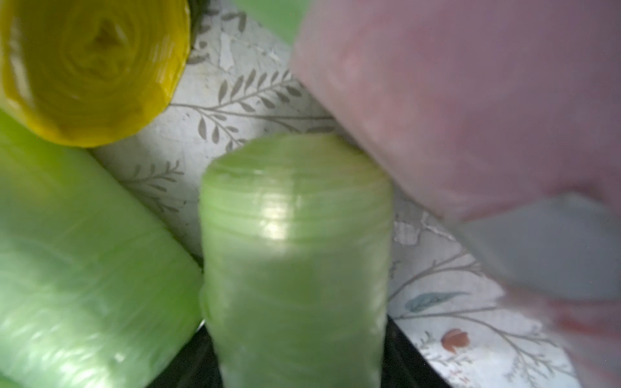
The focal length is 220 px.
> depth of the spot at (394, 258)
(1) 8.8 cm (2) 15.4 cm
1
> depth of the spot at (46, 169)
(1) 11.8 cm (2) 6.1 cm
2
> depth of the spot at (183, 224)
(1) 9.4 cm (2) 20.5 cm (3) 44.9 cm
1
> depth of the spot at (409, 345)
(1) 19.3 cm (2) 6.9 cm (3) 11.5 cm
2
> depth of the spot at (380, 368)
(1) 2.1 cm (2) 3.7 cm (3) 6.6 cm
3
> depth of the spot at (431, 291)
(1) 19.3 cm (2) 9.0 cm (3) 4.2 cm (4) 1.9 cm
2
> the depth at the spot at (475, 303)?
(1) 5.1 cm (2) 8.9 cm
2
